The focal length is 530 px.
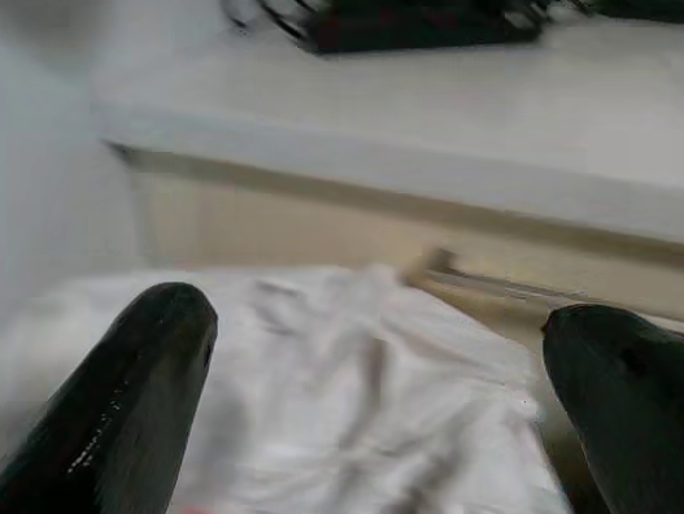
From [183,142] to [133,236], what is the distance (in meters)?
0.107

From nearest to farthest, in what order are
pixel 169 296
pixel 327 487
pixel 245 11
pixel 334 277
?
pixel 169 296 < pixel 327 487 < pixel 334 277 < pixel 245 11

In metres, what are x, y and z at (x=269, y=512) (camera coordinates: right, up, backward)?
(-0.038, -0.133, -0.267)

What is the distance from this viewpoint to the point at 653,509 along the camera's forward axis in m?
0.069

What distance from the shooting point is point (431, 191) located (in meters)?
0.328

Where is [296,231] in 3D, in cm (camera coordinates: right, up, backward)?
(-3.3, 1.8, -38.3)

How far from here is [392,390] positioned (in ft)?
0.937

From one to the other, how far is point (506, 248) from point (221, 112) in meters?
0.207

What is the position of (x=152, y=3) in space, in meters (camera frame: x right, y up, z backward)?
(-0.142, 0.189, -0.392)

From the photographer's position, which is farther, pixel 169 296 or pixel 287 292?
pixel 287 292

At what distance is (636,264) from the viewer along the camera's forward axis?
31.9 centimetres

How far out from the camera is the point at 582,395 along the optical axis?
87 mm

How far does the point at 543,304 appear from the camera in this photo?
0.339 m

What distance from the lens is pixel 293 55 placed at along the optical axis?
46.2cm

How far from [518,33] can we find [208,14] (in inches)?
11.45

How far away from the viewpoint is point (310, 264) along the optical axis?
1.290 feet

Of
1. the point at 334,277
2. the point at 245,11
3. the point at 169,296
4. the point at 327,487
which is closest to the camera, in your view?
the point at 169,296

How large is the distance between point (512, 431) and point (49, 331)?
0.856ft

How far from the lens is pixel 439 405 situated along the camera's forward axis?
0.913 feet

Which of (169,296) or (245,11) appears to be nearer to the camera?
(169,296)

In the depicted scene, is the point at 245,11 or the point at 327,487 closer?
the point at 327,487

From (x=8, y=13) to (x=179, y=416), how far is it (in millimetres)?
299

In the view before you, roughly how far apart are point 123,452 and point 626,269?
330 millimetres
